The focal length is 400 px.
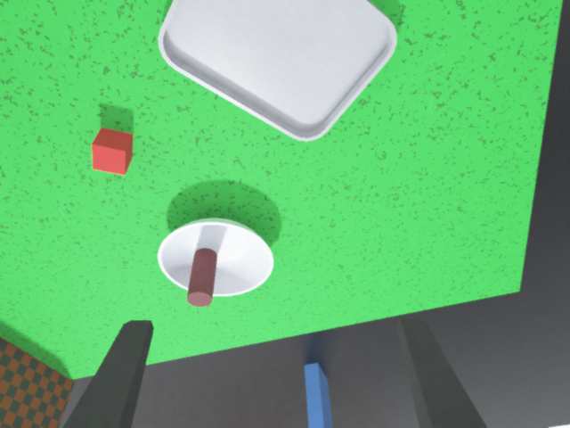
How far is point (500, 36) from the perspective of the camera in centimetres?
30.0

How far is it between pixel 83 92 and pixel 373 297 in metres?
0.410

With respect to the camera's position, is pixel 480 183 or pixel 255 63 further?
pixel 480 183

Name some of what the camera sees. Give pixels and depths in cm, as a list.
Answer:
- tray (280,55): 30.1 cm
- cube (112,151): 32.7 cm
- cylinder (202,277): 41.2 cm
- bowl (231,249): 44.9 cm

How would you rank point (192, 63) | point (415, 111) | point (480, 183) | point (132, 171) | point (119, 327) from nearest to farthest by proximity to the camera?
point (192, 63) → point (415, 111) → point (132, 171) → point (480, 183) → point (119, 327)

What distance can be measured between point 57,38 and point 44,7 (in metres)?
0.021

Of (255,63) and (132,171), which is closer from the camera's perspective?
(255,63)

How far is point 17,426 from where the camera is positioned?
558mm

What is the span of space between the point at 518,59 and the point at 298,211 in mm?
233

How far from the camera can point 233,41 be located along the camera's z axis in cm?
29.3

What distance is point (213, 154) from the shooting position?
36.5 centimetres

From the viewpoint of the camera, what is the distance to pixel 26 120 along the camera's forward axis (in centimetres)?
33.5

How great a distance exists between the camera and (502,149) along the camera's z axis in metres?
0.371

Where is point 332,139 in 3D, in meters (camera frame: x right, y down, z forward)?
(0.043, -0.067, 0.358)

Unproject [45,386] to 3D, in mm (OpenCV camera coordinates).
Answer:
(-374, 269, 618)

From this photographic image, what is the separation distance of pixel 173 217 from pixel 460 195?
0.985 feet

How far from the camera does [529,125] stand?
354mm

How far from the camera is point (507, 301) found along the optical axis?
2.243m
